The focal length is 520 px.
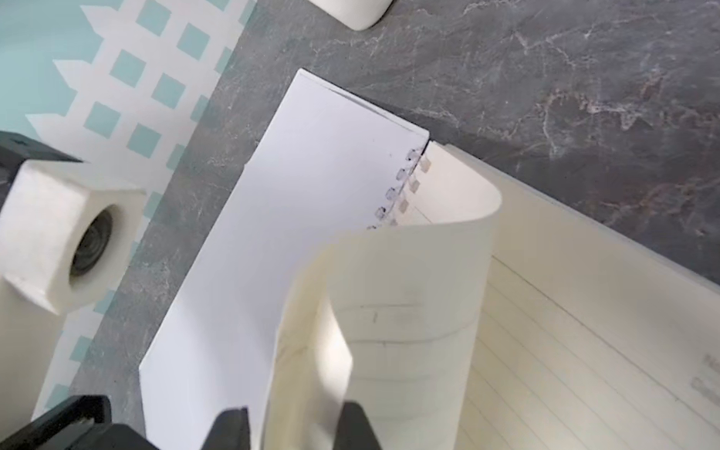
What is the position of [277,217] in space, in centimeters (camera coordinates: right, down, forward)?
(-5.5, -0.6, 33.8)

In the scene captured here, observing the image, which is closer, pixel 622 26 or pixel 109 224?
pixel 109 224

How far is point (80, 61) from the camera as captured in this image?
494 millimetres

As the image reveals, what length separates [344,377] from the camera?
0.102 m

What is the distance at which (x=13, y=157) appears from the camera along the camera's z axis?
11.3 cm

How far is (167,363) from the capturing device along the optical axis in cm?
38.6

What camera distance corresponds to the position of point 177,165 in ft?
1.916

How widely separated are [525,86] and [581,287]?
0.084m

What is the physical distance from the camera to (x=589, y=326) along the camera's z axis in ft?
0.571

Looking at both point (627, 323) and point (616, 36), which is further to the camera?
point (616, 36)

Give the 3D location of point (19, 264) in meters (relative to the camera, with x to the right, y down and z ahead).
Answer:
(-0.078, 0.008, 0.111)

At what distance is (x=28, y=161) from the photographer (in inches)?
4.43

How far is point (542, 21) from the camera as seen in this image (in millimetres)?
228

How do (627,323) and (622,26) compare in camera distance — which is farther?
(622,26)

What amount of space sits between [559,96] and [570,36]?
0.025 m

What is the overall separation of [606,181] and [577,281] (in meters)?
0.033

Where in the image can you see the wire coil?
[403, 180]

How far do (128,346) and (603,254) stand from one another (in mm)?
413
